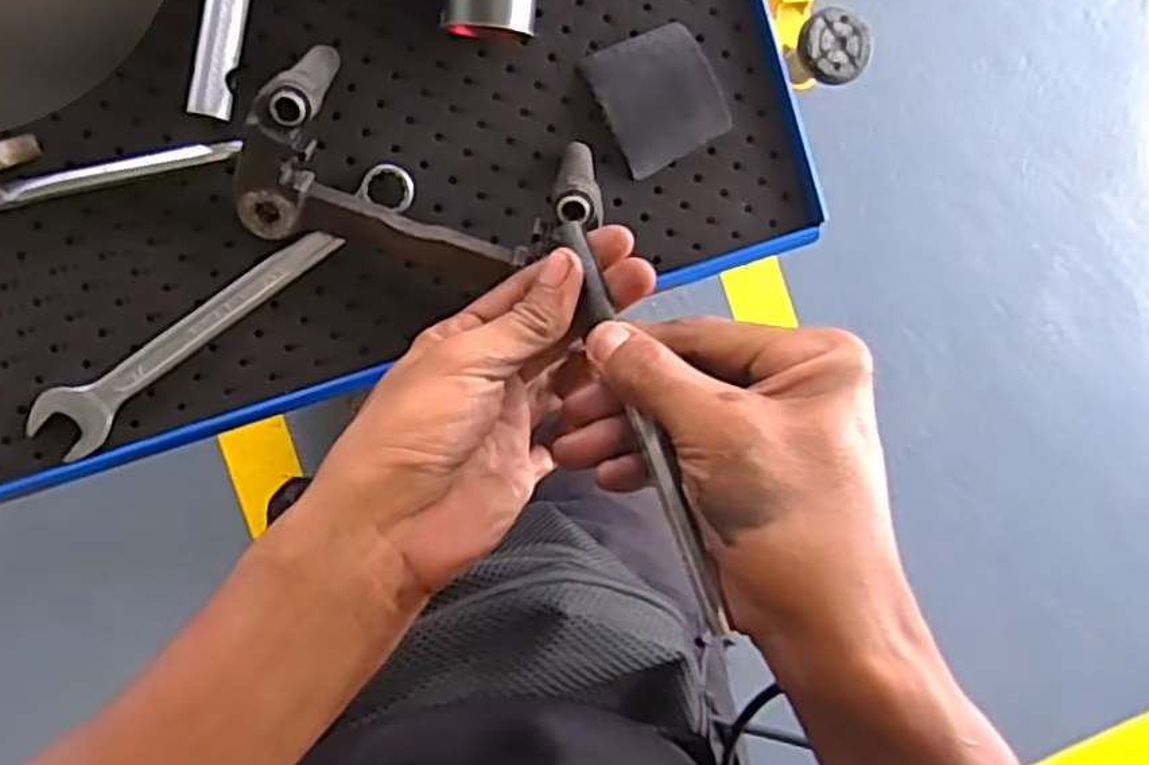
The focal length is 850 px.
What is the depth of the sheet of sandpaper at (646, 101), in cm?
43.7
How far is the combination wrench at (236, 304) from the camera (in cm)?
40.3
